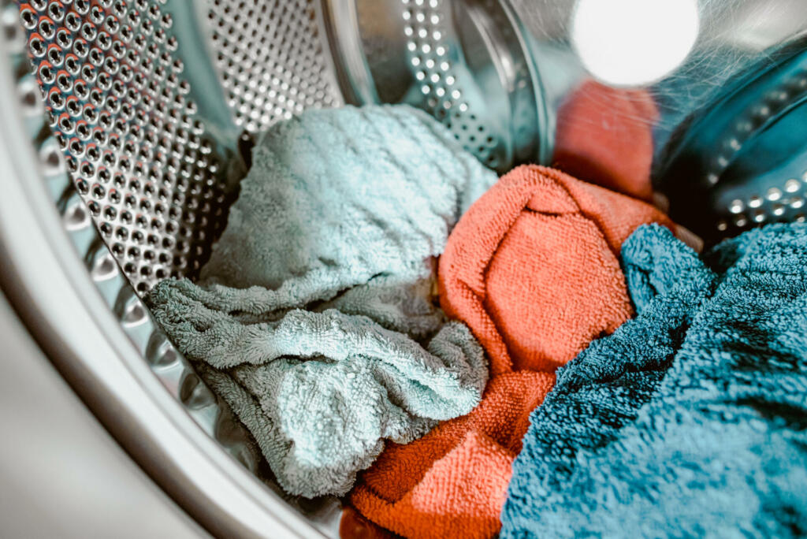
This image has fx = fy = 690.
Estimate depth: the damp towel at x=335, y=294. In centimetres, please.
It's 44.4 centimetres away.
